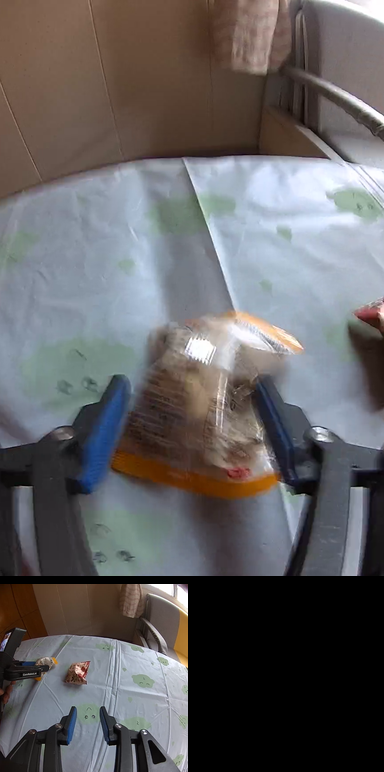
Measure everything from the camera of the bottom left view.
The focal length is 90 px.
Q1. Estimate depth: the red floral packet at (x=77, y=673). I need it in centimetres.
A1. Estimated at 19.7 cm.

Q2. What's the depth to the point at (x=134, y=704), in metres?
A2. Its depth is about 0.178 m.

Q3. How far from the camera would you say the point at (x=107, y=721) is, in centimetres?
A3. Close to 8.2 cm.

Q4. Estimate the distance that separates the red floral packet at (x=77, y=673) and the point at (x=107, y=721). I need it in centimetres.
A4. Roughly 13.7 cm.

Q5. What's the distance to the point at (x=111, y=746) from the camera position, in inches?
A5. I'd say 5.0 in.

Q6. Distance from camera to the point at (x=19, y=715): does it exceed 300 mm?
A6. no

